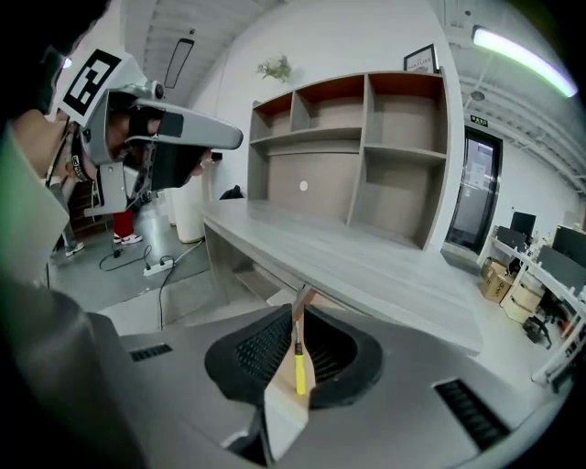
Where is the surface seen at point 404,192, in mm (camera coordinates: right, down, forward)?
(405, -159, 428)

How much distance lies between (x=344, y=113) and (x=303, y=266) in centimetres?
67.3

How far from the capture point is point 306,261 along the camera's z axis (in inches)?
9.18

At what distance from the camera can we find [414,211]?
0.418 m

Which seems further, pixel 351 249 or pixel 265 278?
pixel 265 278

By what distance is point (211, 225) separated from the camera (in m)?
0.518

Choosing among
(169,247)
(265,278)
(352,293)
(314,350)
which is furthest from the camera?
(169,247)

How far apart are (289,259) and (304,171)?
0.583 m

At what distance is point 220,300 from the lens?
80.8 cm

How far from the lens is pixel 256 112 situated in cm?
64.3

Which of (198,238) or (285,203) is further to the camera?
(198,238)

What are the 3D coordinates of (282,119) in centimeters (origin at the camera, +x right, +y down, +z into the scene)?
(-7.6, -67.4, 66.8)

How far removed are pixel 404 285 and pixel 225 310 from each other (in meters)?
0.985

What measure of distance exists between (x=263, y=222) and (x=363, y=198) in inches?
16.26

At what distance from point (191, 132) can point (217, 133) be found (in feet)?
0.070

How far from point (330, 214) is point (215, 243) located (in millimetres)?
605

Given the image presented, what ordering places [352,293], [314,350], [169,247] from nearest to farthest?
[314,350] → [352,293] → [169,247]

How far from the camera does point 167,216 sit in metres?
1.377

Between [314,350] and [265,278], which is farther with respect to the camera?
[265,278]

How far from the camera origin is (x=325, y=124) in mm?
544

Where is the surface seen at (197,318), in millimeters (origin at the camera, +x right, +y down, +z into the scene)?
(-621, 526, 693)

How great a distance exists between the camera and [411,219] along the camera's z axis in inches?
16.98

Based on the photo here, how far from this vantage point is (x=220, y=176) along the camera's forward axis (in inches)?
50.99
